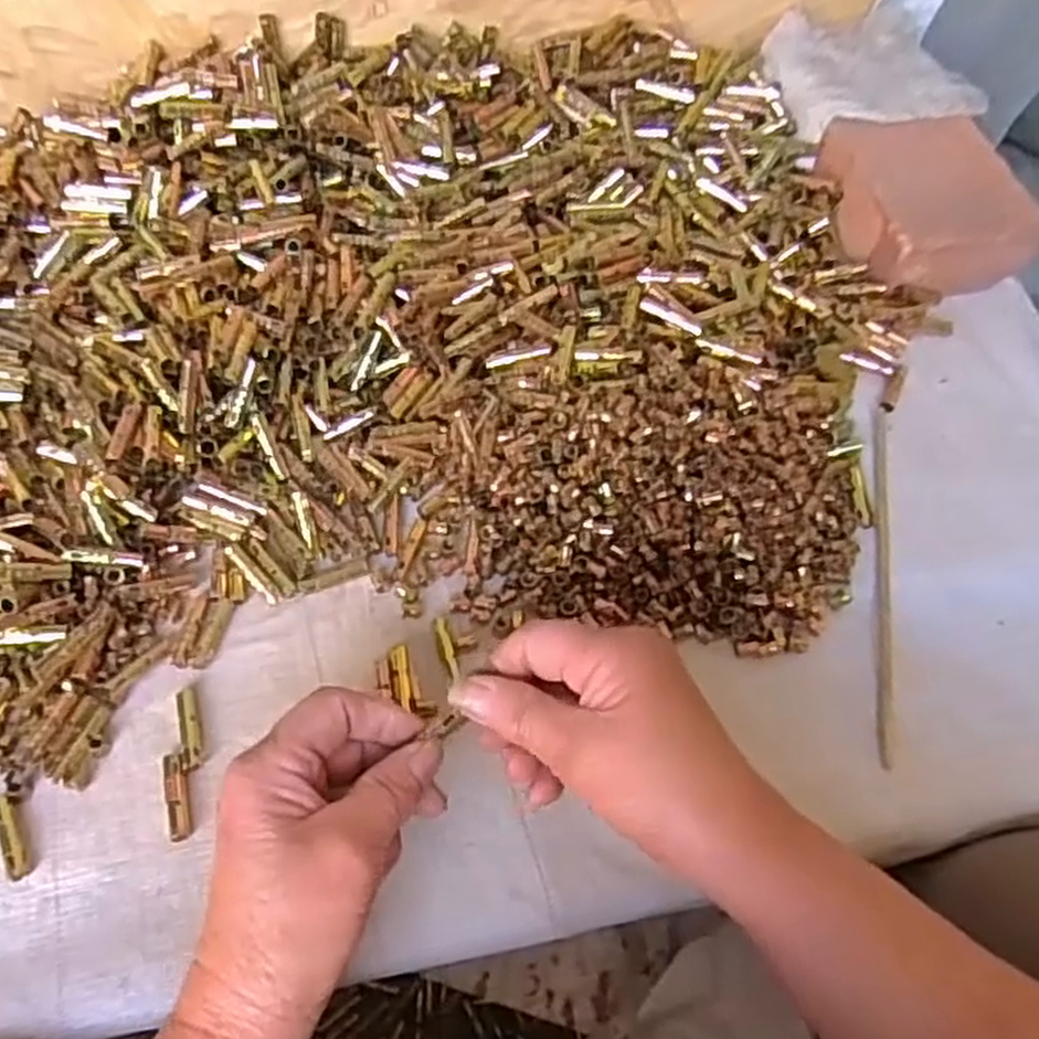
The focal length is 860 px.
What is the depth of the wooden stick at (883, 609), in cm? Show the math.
Edge pixels: (881, 405), (886, 770)
Actual size: about 20.6 cm
Apparent size = sqrt((886 - 881)^2 + (770 - 405)^2) = 365 px
Distance from the camera = focal length * actual size / apparent size = 860 * 20.6 / 365 = 48.5 cm
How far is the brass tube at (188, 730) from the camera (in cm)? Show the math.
Edge pixels: (186, 686), (194, 767)
Actual size: about 4.0 cm
Apparent size = sqrt((194 - 186)^2 + (767 - 686)^2) = 81 px
Distance from the camera = focal length * actual size / apparent size = 860 * 4.0 / 81 = 42.5 cm
